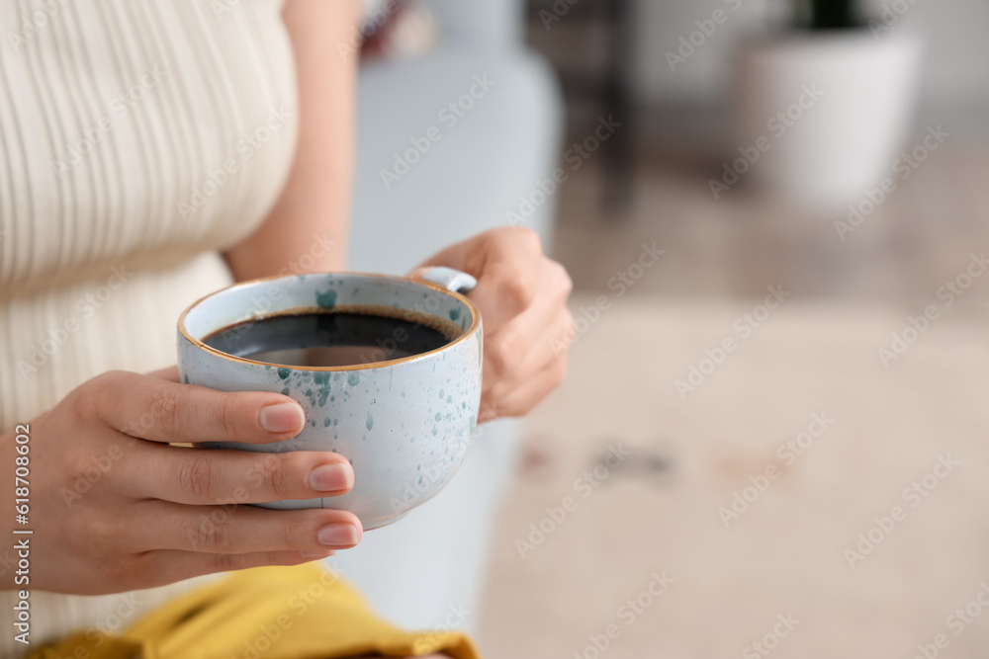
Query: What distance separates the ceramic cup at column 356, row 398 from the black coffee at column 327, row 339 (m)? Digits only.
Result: 0.064
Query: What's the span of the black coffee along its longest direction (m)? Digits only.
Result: 0.089
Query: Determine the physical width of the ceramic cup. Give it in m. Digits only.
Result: 0.104
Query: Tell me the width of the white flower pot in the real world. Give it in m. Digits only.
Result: 0.256
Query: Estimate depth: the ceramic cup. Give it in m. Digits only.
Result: 0.470
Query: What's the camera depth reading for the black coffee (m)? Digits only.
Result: 0.529
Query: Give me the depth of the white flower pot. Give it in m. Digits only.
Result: 2.186
